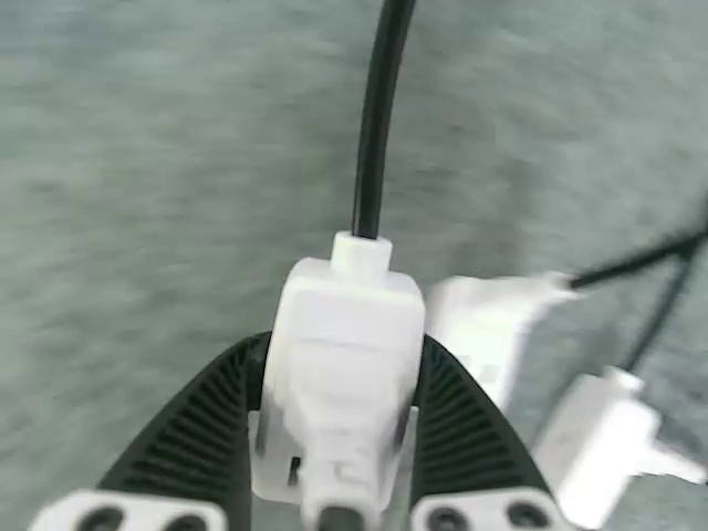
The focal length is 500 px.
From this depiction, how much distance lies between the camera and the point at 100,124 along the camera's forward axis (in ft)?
0.59

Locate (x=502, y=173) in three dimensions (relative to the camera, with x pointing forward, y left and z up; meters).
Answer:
(0.200, -0.055, 0.037)

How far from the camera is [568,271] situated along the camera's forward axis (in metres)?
0.20

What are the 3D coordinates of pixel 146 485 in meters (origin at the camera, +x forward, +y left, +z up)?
(0.076, 0.033, -0.033)

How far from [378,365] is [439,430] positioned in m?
0.02

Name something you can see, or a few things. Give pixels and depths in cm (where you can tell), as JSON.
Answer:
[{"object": "loose plug", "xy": [486, 326]}, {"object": "white connector", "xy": [342, 376], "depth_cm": 10.9}]

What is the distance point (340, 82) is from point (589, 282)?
12.9cm

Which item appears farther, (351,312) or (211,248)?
(211,248)

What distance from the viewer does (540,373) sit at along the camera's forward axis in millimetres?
206

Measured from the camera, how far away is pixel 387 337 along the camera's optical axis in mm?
114

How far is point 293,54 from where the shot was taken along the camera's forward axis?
7.44 inches

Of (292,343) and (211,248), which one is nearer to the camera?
(292,343)

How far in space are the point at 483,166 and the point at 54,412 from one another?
0.610 ft

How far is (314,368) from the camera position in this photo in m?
0.11

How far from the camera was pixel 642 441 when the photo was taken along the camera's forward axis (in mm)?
204

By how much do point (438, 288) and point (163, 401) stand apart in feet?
0.36

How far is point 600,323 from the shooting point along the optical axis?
207 mm

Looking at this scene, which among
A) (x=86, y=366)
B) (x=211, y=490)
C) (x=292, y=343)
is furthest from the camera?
(x=86, y=366)
